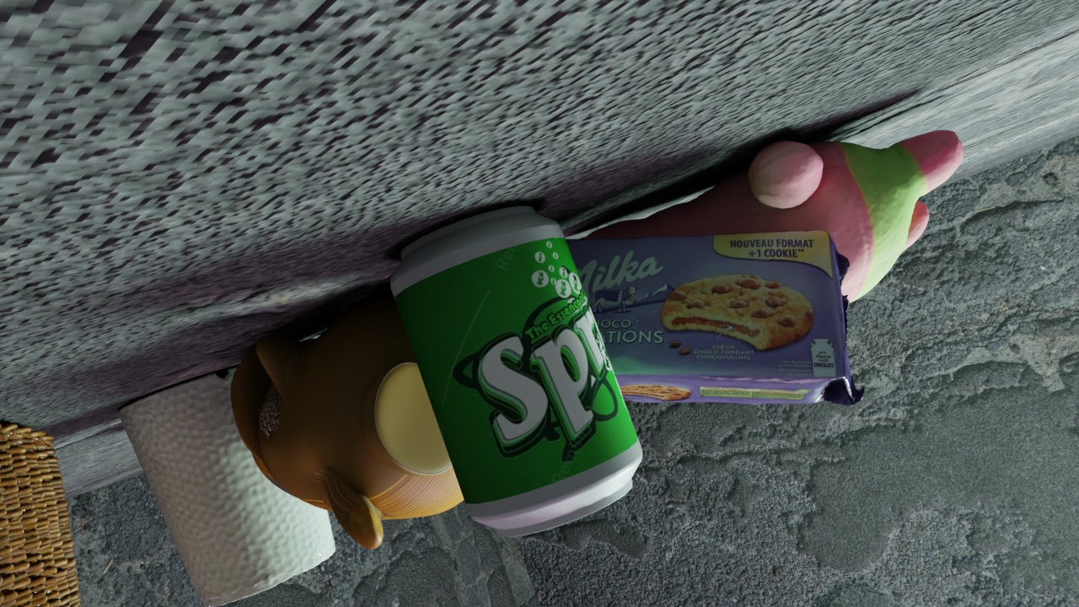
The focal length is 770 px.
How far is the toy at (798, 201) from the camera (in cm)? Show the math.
Edge pixels: (588, 237), (929, 213)
True size ≈ 21.9 cm
Apparent size = √((929 - 588)² + (237 - 213)²) = 342 px
Depth = focal length × true size / apparent size = 770 × 21.9 / 342 = 49.3 cm
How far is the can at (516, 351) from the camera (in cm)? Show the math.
Edge pixels: (464, 219), (570, 522)
True size ≈ 15.4 cm
Apparent size = √((570 - 464)² + (522 - 219)²) = 321 px
Depth = focal length × true size / apparent size = 770 × 15.4 / 321 = 36.9 cm
